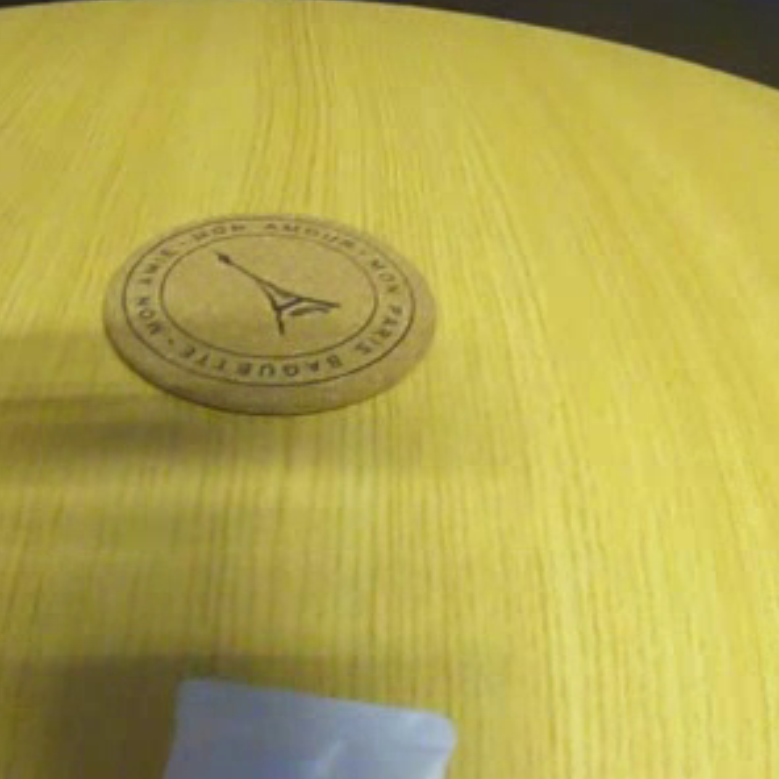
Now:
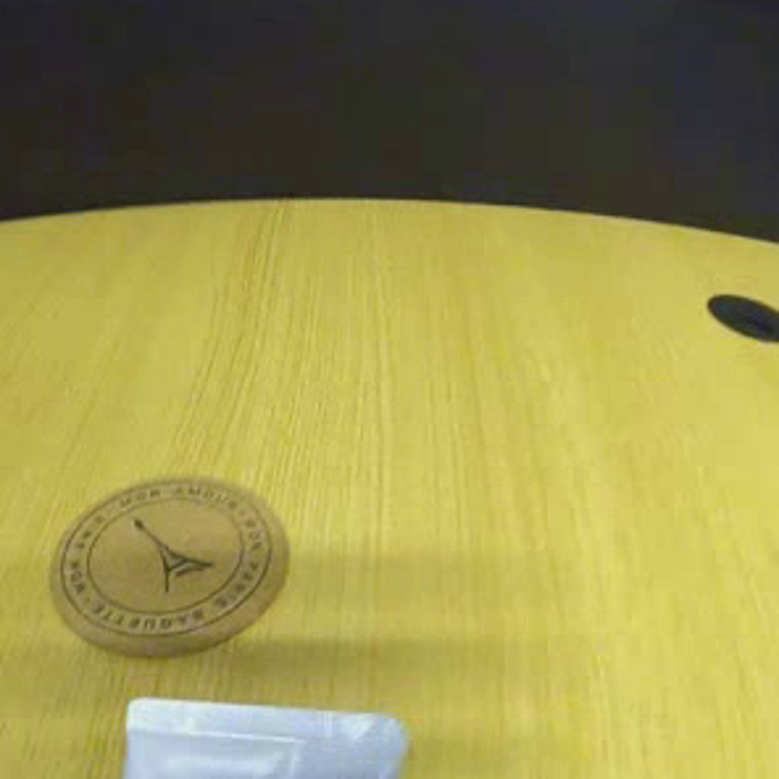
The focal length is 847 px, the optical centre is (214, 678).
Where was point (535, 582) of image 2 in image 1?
[721, 369]
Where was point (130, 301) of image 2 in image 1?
[150, 65]
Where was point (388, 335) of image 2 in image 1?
[472, 113]
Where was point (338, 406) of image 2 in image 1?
[439, 168]
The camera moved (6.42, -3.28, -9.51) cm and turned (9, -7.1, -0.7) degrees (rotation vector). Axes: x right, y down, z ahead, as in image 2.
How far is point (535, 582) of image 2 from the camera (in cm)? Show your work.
In image 1: (721, 369)
Lens distortion: too large to triangulate
Depth by eye ≈ 30.2 cm
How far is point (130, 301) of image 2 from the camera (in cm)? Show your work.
In image 1: (150, 65)
Lens distortion: too large to triangulate
Depth by eye ≈ 45.4 cm
